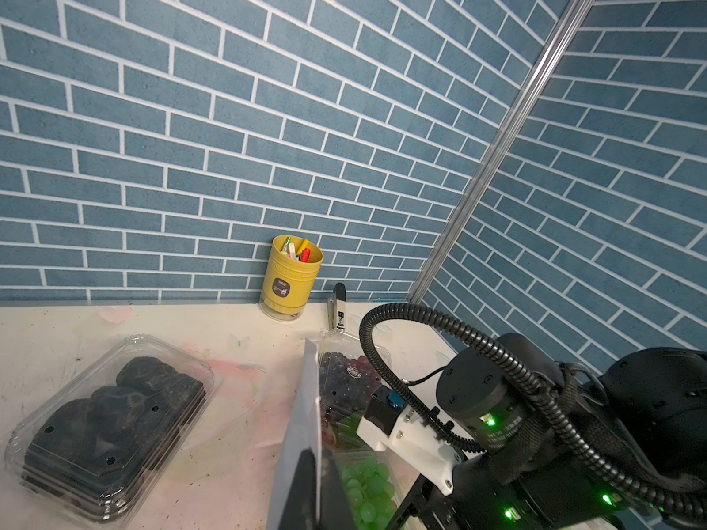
nearer of the point at (593,344) and the black berry box at (108,431)	The black berry box at (108,431)
closer one (the point at (64,465), the point at (131,154))	The point at (64,465)
the point at (576,307) camera range	71 centimeters
closer: the point at (368,289) or the point at (200,158)	The point at (200,158)
distance from camera to the point at (175,123)	46 centimeters
point-to-point distance the black berry box at (108,431)–the point at (200,158)	41 centimeters
true distance the point at (576,307) to the point at (175,123)	87 centimeters
3D dist the point at (593,344) to the point at (131,154)	94 centimeters
